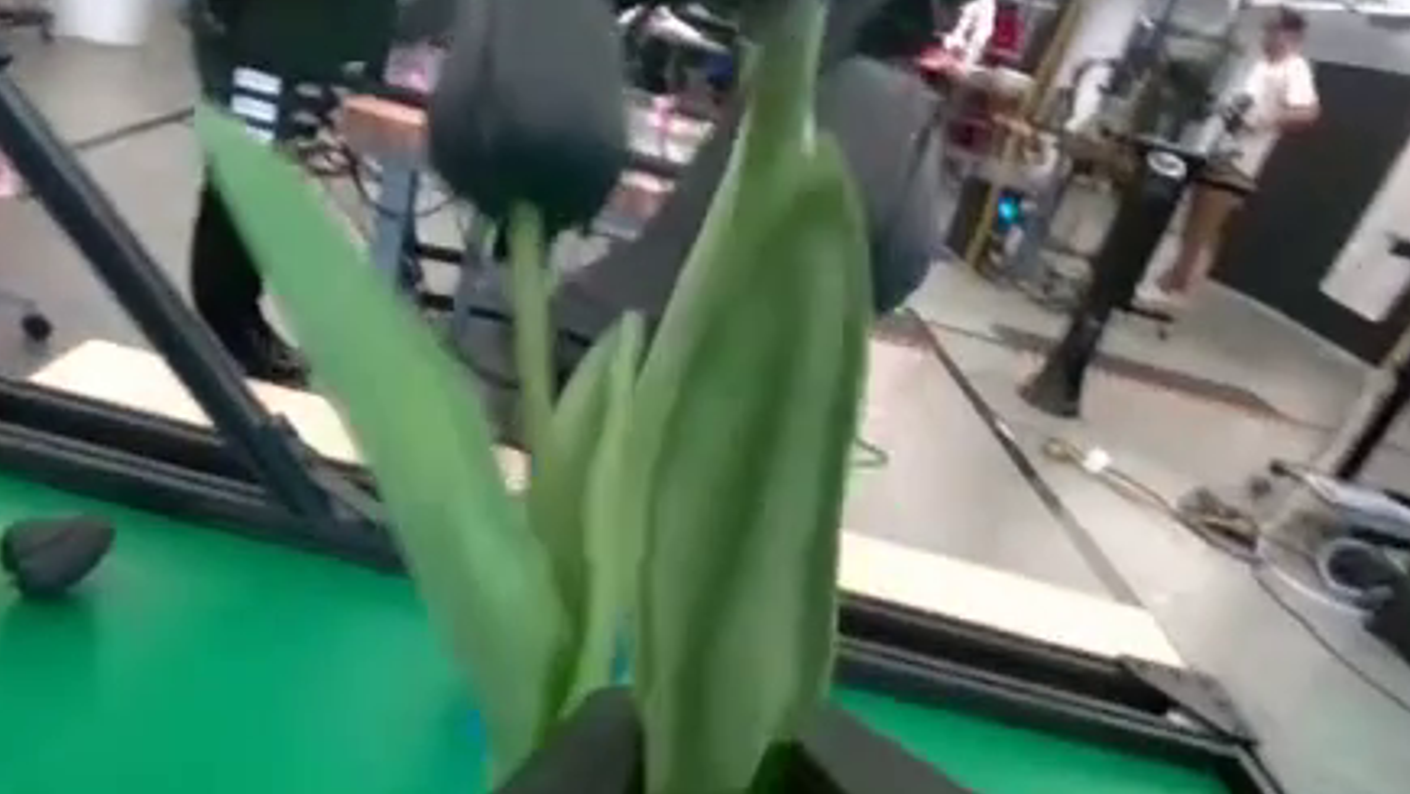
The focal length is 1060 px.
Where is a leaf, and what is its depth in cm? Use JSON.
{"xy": [393, 377], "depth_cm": 11.8}
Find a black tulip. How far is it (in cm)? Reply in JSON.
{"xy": [53, 549], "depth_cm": 45.2}
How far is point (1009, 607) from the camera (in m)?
0.655
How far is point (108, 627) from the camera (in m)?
0.456
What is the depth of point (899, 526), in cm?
285.0
